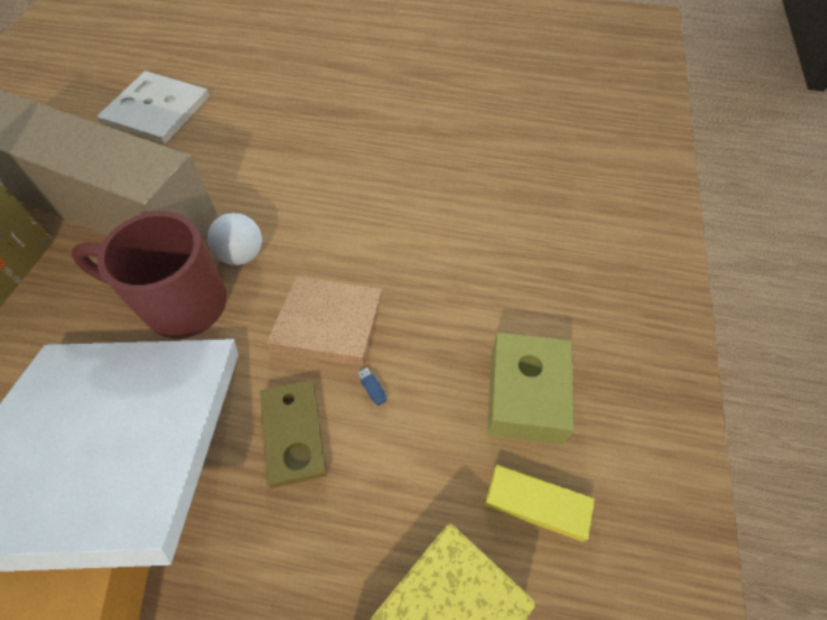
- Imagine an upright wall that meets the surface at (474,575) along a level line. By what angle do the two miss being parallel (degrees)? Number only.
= 90
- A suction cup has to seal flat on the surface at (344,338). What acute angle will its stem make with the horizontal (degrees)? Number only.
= 78
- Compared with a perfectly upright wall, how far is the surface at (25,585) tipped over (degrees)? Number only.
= 90
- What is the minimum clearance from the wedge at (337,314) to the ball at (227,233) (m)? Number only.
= 0.037
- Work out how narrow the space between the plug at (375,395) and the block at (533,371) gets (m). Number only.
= 0.074
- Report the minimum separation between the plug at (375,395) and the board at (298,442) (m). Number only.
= 0.033
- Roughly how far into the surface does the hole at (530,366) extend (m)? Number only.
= 0.014
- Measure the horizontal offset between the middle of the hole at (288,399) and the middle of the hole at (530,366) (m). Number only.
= 0.172
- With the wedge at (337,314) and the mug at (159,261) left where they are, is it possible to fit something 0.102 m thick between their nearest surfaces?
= no
